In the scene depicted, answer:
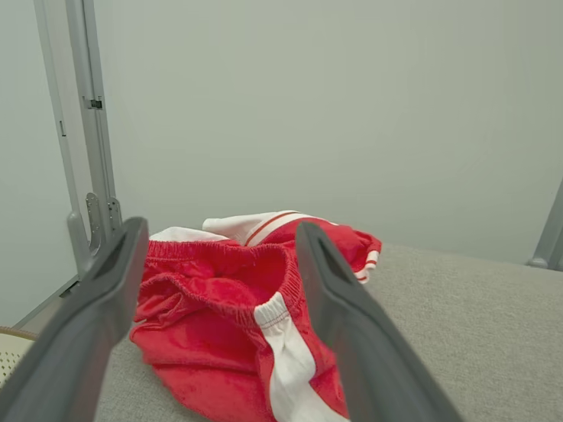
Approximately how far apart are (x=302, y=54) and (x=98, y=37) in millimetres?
346

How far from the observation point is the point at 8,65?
567 mm

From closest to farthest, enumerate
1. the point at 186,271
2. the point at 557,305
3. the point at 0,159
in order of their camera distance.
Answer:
the point at 186,271 < the point at 557,305 < the point at 0,159

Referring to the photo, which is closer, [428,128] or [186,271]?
[186,271]

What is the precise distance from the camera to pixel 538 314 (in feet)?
1.30

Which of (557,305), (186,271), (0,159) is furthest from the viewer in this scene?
(0,159)

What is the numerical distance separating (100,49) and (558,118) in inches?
29.87

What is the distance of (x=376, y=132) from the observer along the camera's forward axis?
0.66 m

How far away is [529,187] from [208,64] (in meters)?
0.58

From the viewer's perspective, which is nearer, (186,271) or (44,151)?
(186,271)

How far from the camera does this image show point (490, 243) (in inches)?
29.70

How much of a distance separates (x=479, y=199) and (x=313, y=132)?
0.31m

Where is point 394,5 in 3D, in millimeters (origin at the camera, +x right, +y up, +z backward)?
(165, 305, -585)

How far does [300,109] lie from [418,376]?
60.9 centimetres

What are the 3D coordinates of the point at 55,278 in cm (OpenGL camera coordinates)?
(-48.1, -14.7, -72.2)

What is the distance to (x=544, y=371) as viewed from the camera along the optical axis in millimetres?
327

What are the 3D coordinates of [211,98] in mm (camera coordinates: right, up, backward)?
(-121, 196, -635)

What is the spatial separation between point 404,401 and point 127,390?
0.871 ft

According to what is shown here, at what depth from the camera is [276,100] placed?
2.094 feet

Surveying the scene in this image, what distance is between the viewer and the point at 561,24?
0.60 metres

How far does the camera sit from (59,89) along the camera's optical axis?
626 millimetres

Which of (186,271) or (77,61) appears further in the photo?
(77,61)

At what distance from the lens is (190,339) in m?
0.27
